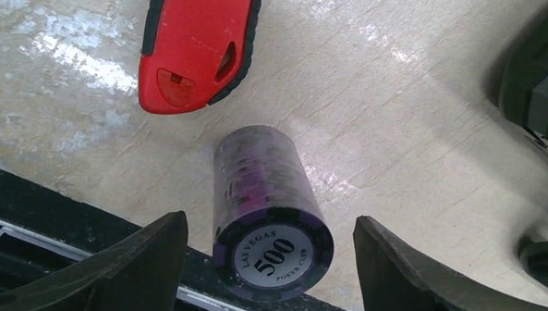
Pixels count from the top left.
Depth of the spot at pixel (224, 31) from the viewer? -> Approx. 14.3 centimetres
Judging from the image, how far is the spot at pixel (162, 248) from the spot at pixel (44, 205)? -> Approx. 10.5 centimetres
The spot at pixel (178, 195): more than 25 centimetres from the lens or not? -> Nope
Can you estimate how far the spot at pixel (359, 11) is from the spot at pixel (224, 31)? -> Approx. 6.0 centimetres
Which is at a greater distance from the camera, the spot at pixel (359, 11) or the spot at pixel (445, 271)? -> The spot at pixel (359, 11)
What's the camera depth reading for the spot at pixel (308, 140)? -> Approx. 18.8 centimetres
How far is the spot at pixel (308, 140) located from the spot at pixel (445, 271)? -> Approx. 10.6 centimetres
